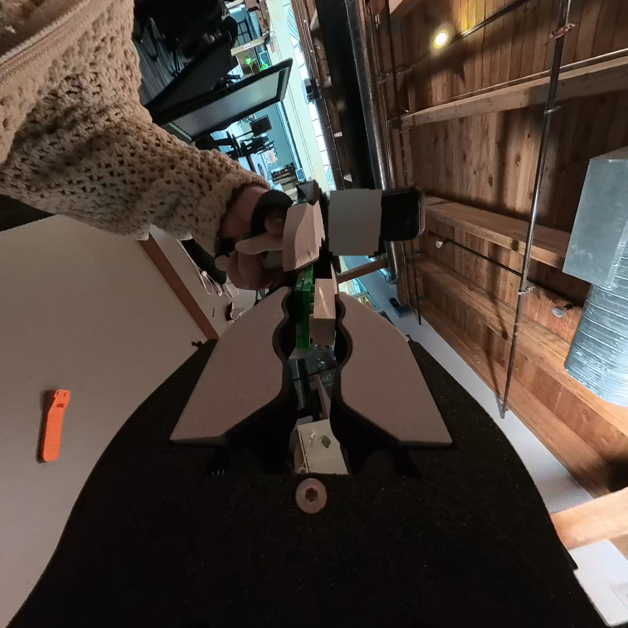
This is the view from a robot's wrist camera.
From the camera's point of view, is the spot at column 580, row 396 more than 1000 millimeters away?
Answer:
yes
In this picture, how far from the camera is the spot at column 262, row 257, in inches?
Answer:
~8.6 inches
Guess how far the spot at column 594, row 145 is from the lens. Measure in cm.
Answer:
~206.8 centimeters
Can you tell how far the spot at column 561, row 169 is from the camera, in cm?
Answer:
~236.7 centimeters
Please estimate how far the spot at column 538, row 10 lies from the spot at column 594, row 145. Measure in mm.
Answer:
~1179 millimeters
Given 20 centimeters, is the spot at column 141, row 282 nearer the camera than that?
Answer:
no
